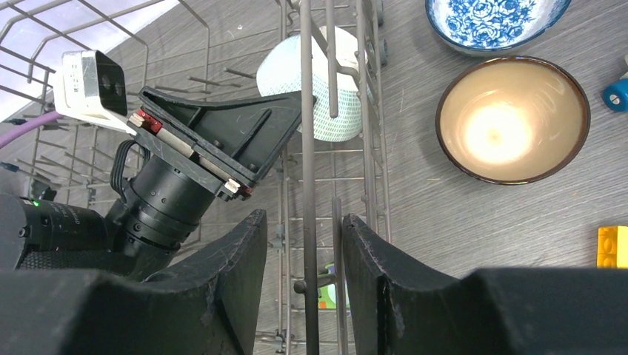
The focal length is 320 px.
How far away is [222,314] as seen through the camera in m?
0.072

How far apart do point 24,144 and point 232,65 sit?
453 millimetres

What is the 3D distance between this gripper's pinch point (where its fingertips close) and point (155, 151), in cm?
12.2

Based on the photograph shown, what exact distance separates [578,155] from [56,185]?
27.86 inches

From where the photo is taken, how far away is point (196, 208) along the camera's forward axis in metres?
0.235

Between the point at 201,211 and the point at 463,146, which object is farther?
the point at 463,146

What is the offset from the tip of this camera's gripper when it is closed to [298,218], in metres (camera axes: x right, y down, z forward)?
(-0.011, 0.024, 0.218)

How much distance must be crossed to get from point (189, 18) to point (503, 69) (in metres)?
0.439

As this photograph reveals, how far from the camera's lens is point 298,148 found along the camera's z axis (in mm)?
389

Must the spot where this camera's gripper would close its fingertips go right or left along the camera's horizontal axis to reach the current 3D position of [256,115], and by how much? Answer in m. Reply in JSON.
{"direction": "left", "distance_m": 0.035}

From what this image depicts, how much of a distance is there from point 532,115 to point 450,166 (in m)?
0.083

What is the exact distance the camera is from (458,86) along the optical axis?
0.284m

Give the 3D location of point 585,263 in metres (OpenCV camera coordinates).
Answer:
(0.242, 0.072, 0.278)

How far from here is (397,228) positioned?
337 mm

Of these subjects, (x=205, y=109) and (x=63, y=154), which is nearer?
(x=205, y=109)

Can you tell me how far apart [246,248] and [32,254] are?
0.464 feet

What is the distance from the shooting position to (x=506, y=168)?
29.2 centimetres

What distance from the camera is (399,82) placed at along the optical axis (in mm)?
360

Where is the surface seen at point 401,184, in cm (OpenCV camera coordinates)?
(9.8, 0.3, 34.3)

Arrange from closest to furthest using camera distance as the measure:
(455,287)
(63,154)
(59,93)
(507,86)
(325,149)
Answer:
(455,287)
(59,93)
(507,86)
(325,149)
(63,154)

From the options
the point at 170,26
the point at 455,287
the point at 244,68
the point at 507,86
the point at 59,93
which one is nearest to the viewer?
the point at 455,287

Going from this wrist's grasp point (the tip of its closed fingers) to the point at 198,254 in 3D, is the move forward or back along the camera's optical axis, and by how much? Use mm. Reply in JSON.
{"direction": "back", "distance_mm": 55}

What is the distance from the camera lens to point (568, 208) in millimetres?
288

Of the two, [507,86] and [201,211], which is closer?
[201,211]

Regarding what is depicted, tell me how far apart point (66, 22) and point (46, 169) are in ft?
0.817

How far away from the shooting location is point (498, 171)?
293mm

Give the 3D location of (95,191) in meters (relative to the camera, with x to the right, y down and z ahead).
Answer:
(-0.338, 0.015, 0.499)
